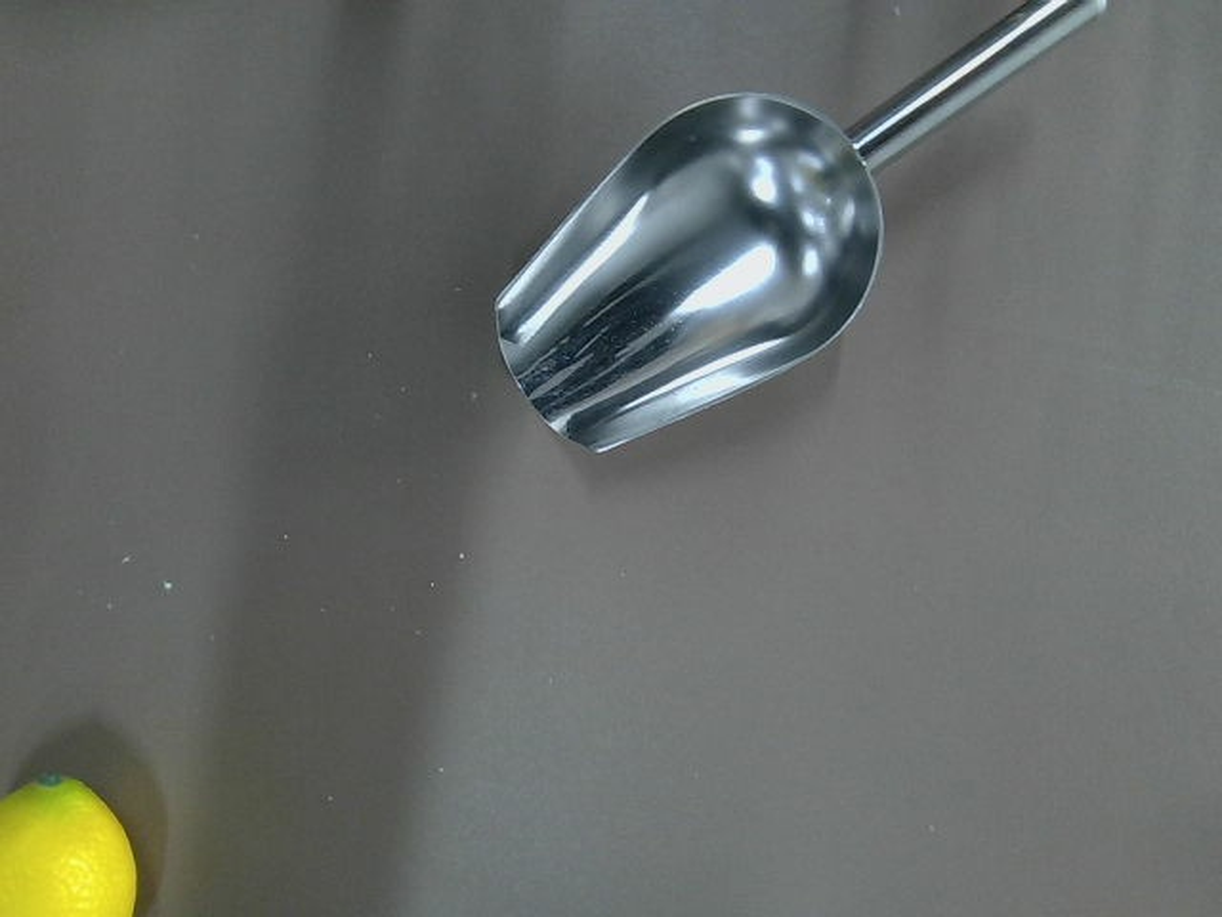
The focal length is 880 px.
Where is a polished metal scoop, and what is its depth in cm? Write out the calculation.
Location: (707, 268)
Edge pixels: (712, 97), (877, 262)
Size in the image = √((877 - 712)² + (262 - 97)²) = 233 px
True size ≈ 8.2 cm
Distance = focal length × true size / size in the image = 880 × 8.2 / 233 = 31.0 cm
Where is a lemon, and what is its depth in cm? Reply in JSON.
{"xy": [58, 849], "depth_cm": 31.3}
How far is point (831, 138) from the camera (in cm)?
30.9
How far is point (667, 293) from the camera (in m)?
0.326
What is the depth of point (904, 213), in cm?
35.1
